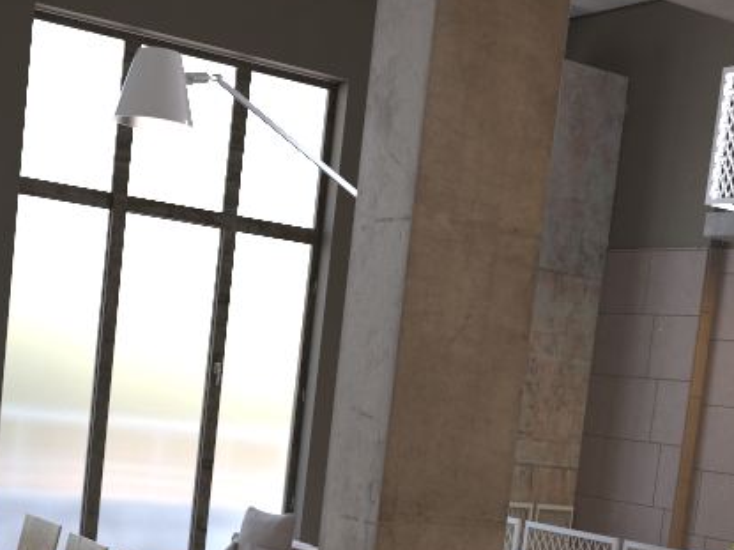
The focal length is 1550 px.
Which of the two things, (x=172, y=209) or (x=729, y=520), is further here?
(x=172, y=209)

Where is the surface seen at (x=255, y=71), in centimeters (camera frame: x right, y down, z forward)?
(-89, -159, 1297)

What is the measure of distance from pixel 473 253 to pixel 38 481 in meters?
7.59

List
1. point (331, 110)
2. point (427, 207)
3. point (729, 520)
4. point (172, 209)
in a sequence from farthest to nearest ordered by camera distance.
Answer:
point (331, 110)
point (172, 209)
point (729, 520)
point (427, 207)

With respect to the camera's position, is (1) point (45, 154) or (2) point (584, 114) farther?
(2) point (584, 114)

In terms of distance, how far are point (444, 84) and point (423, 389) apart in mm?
944

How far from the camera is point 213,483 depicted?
12729mm

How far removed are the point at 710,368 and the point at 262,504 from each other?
3.84 metres

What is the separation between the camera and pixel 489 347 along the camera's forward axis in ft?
16.8

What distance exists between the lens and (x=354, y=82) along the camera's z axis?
43.6ft

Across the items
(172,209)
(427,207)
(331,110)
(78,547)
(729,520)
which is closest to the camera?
(78,547)

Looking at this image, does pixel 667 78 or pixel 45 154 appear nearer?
pixel 45 154

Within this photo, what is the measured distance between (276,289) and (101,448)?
80.5 inches

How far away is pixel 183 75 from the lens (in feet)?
28.4

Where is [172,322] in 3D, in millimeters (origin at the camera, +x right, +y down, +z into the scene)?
(-1557, 385, 12554)

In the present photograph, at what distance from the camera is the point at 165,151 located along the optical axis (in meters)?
12.6

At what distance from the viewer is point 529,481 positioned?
499 inches

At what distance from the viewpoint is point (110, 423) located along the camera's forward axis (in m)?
12.2

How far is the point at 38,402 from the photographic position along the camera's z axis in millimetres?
11916

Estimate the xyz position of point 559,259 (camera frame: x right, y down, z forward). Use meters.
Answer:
(1.56, -0.11, 12.83)

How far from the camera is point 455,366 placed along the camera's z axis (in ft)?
16.5

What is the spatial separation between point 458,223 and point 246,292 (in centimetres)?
800

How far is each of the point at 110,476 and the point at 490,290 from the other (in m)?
7.67
